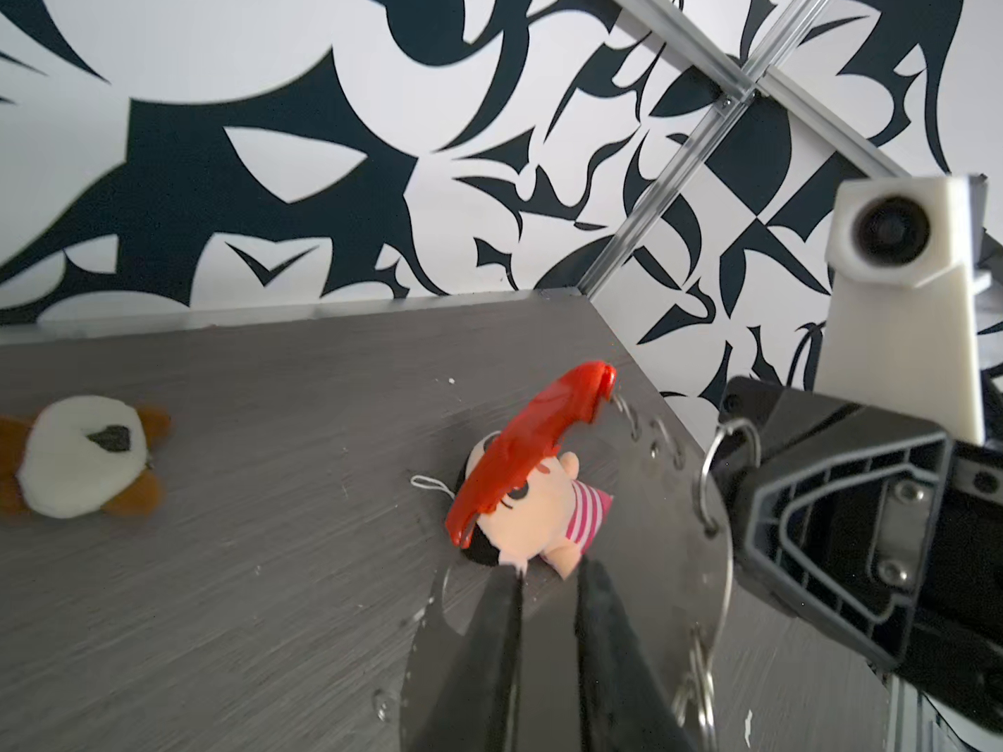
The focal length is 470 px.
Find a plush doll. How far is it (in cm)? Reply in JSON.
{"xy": [65, 465], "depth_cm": 28.7}
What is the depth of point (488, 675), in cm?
6.5
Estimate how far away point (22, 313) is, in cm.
36.9
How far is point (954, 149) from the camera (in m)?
0.613
